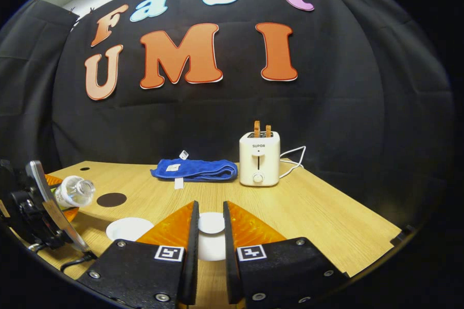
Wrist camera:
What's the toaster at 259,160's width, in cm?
Around 11.2 cm across.
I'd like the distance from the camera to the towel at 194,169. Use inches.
Somewhere near 22.0 in.
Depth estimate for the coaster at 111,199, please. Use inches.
Around 14.5 in.
